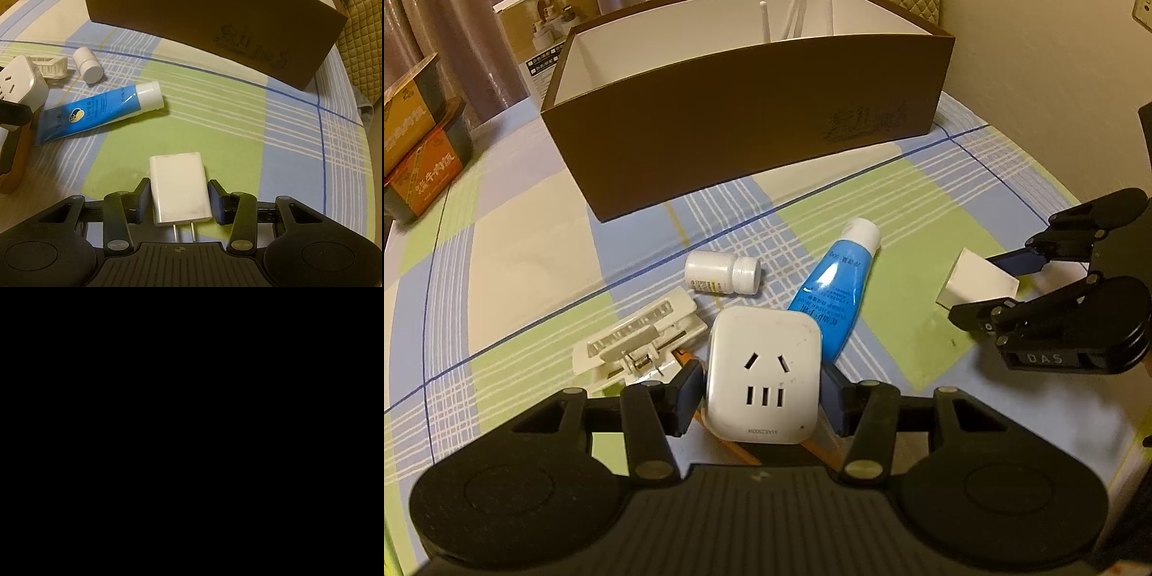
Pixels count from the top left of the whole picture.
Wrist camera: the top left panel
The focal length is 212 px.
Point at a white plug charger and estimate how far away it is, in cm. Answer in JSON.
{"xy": [180, 189], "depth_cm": 12.0}
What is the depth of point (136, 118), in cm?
18.2
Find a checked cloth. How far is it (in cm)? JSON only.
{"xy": [236, 113], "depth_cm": 19.3}
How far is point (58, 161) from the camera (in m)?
0.16
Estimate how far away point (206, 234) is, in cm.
12.7
